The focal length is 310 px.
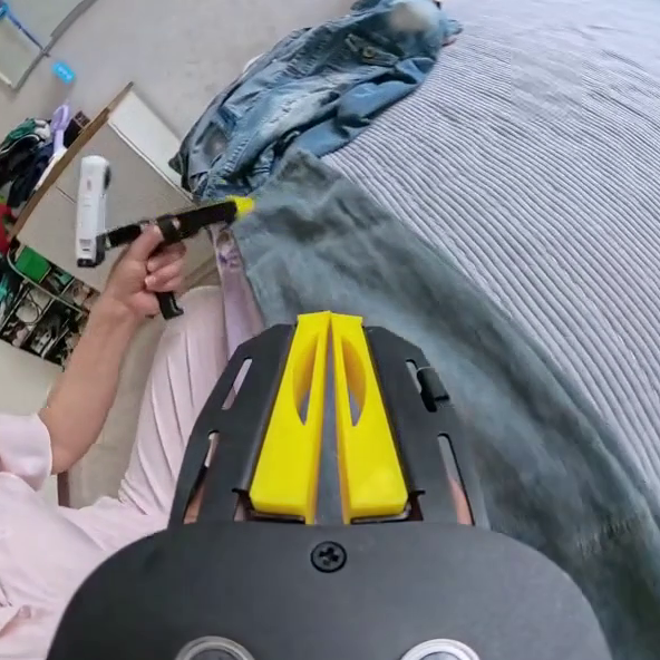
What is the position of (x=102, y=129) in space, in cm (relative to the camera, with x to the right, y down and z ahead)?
(-72.6, -61.7, 70.6)

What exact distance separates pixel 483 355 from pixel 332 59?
64.8cm

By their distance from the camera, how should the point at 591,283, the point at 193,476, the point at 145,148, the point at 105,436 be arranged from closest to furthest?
the point at 193,476 < the point at 591,283 < the point at 145,148 < the point at 105,436

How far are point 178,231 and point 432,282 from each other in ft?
0.907

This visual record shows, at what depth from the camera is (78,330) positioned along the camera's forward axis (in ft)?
5.494

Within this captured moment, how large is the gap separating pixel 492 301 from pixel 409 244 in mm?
97

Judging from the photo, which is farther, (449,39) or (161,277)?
(449,39)

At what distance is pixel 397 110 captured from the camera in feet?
1.409

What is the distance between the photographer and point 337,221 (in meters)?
0.349

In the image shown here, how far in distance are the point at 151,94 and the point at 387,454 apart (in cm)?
164.6

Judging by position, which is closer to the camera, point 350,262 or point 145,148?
point 350,262

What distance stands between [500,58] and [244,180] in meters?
0.539

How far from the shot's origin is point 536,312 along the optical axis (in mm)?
230

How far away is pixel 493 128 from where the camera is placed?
13.18 inches

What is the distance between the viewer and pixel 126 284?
0.314 meters

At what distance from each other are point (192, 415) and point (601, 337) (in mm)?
478

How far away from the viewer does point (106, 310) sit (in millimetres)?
319

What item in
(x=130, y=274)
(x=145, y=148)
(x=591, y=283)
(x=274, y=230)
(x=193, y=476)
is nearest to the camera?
(x=193, y=476)

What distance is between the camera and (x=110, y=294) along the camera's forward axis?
31.7 centimetres

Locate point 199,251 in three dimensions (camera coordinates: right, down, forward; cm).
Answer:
(-57.0, -33.5, 126.4)

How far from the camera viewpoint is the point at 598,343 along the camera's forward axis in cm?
19.9

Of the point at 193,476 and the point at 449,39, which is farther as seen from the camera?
the point at 449,39

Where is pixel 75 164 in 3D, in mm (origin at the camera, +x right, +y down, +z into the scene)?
(-856, -535, 747)
